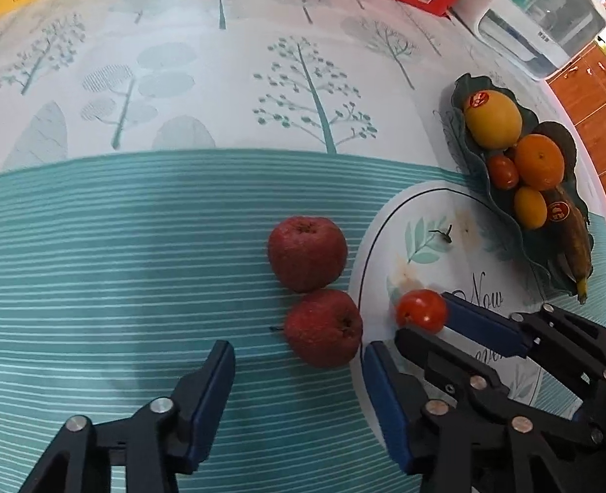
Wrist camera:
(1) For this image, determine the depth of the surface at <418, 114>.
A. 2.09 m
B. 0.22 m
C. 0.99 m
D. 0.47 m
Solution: B
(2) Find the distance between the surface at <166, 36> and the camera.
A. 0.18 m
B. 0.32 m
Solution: A
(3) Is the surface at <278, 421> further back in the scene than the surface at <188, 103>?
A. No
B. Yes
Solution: A
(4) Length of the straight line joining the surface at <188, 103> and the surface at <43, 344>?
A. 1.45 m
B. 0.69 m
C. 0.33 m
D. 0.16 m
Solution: D
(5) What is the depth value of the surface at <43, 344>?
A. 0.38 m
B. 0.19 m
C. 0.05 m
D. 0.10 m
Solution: D
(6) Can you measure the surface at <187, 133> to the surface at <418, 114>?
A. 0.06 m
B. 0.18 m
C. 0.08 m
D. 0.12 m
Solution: B
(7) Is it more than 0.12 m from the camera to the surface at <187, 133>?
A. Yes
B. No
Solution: A
